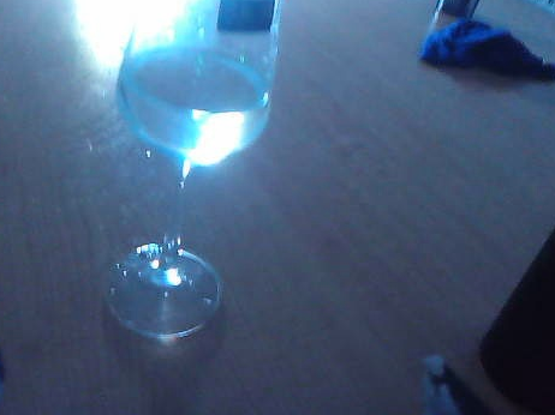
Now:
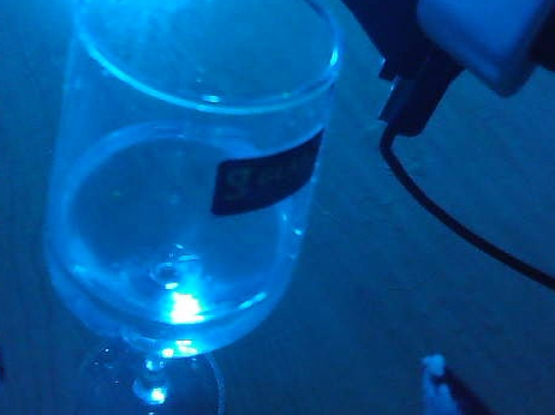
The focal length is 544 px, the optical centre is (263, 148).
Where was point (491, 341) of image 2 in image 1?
[436, 278]
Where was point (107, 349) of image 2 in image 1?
[133, 256]
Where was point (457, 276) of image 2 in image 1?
[410, 236]
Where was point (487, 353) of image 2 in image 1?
[431, 284]
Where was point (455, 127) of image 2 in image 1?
[415, 146]
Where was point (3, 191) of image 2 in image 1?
[57, 159]
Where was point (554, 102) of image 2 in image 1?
[499, 135]
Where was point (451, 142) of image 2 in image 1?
[410, 154]
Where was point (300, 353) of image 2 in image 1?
[281, 271]
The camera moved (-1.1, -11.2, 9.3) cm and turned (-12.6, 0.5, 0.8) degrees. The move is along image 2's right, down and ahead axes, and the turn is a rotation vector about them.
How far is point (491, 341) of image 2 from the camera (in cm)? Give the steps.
Match in image 1: (436, 278)
Lens distortion: small
Corrected for the turn = (436, 278) rotated by (12.6, -0.5, -0.8) degrees = (427, 153)
Disparity in y = 153 − 341 = -188 px
Pixels from centre = 153 − 148 = 5 px
Depth = (focal length × move down − pixels from centre × move ahead) ÷ disparity = (544 × (-11.2) − 5 × 9.3) ÷ (-188) = (-6092.8 − 46.5) ÷ (-188) = -6139.3 ÷ (-188) = 32.7 cm
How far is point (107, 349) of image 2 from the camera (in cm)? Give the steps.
Match in image 1: (133, 256)
Lens distortion: small
Corrected for the turn = (133, 256) rotated by (12.6, -0.5, -0.8) degrees = (131, 137)
Disparity in y = 137 − 349 = -212 px
Pixels from centre = 137 − 148 = -11 px
Depth = (focal length × move down − pixels from centre × move ahead) ÷ disparity = (544 × (-11.2) − (-11) × 9.3) ÷ (-212) = (-6092.8 − (-102.3)) ÷ (-212) = -5990.5 ÷ (-212) = 28.3 cm
